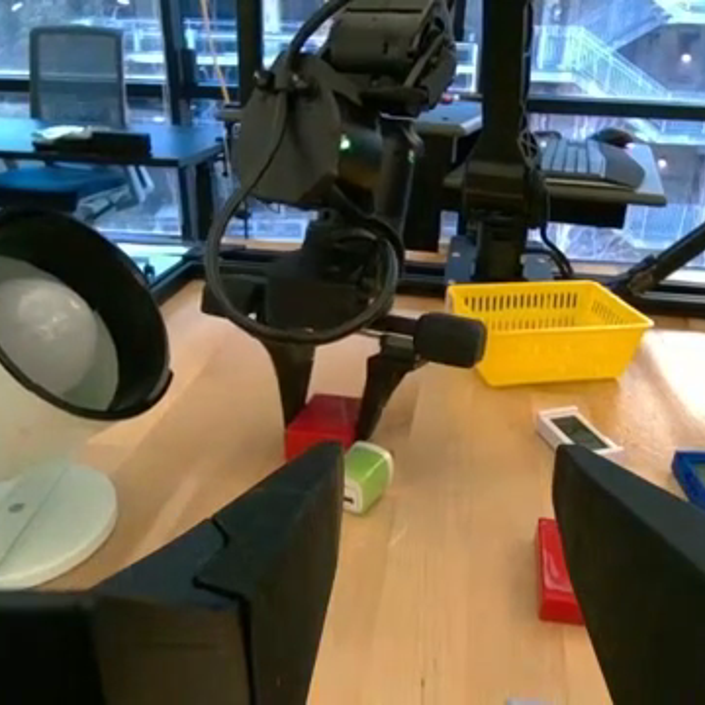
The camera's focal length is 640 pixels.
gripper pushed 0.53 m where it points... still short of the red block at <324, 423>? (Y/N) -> N
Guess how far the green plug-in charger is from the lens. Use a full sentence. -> The range from the camera to the green plug-in charger is 0.389 m.
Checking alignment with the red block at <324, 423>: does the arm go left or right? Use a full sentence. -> For alignment with the red block at <324, 423>, the direction of travel is left.
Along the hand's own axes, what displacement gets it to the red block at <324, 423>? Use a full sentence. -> The gripper should go 0.054 m left, 0.130 m down and 0.286 m forward.
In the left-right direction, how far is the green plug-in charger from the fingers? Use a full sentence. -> The side-to-side move that centers the gripper on the green plug-in charger is 0.024 m left.
